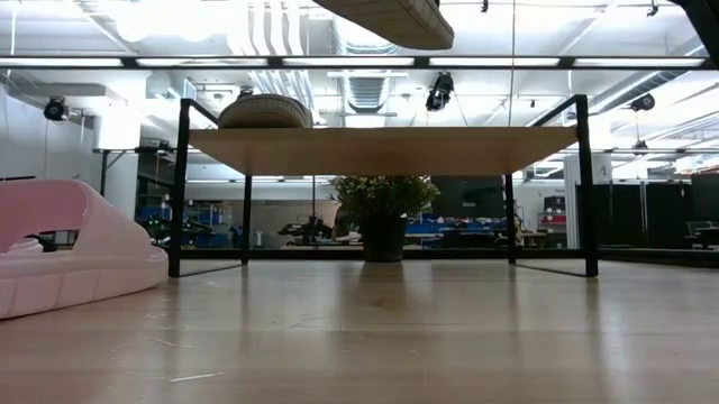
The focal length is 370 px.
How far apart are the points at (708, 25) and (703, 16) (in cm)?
1.1
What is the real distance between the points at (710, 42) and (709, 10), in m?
0.04
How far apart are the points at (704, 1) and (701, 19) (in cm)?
2.1
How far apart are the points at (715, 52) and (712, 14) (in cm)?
4.3
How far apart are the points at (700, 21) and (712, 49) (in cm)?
3.5
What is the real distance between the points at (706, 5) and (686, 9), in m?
0.03
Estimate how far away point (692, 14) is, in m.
0.43
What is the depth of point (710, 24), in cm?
40.7
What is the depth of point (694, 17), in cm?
42.4
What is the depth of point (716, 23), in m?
0.40
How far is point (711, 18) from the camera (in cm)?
40.3
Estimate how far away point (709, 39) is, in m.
0.42
